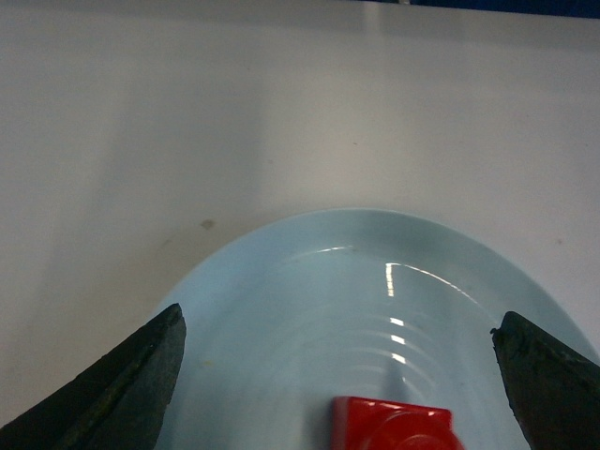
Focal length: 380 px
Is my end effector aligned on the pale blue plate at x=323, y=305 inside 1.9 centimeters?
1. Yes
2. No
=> 2
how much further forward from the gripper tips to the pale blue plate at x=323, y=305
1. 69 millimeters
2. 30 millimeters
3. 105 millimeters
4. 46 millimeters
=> 4
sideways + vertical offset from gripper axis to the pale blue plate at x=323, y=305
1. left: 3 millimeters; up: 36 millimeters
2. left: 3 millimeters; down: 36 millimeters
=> 2
